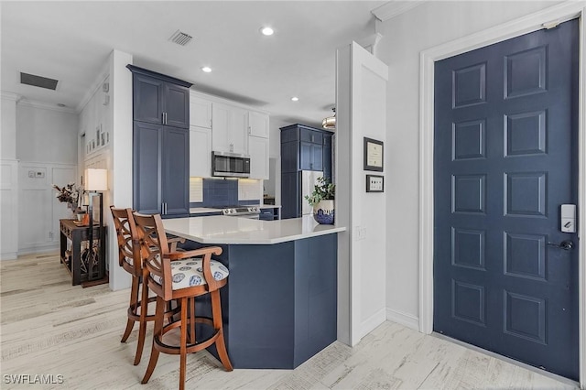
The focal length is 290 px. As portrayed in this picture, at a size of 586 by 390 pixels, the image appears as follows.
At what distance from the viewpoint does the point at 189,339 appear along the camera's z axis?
7.00 feet

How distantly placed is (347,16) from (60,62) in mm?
3823

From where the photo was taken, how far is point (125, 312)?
2.98 meters

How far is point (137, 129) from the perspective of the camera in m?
3.81

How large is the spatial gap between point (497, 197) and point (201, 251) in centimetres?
213

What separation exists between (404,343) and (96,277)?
3891mm

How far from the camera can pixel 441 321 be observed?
8.07 ft

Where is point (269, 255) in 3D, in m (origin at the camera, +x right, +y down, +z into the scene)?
(-0.16, 0.43, 2.03)

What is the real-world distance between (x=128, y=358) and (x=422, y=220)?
256 cm

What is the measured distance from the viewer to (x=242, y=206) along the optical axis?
224 inches

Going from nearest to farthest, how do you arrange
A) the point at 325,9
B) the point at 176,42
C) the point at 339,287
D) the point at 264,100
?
the point at 339,287 → the point at 325,9 → the point at 176,42 → the point at 264,100

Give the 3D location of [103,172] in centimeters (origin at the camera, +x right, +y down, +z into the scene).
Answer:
(-244, -29, 376)

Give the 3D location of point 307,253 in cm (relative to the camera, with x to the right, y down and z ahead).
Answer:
(10, 42, 210)

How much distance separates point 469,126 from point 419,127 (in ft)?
1.22

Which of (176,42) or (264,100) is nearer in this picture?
(176,42)

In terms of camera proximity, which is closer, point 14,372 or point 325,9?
point 14,372

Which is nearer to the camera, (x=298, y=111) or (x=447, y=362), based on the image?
(x=447, y=362)

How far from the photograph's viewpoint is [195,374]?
1943mm

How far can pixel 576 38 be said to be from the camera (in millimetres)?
1852

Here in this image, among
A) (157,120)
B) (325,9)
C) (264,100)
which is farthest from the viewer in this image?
(264,100)

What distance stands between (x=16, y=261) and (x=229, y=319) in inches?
208

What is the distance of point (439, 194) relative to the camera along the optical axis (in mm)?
2467

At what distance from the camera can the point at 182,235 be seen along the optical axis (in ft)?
6.56
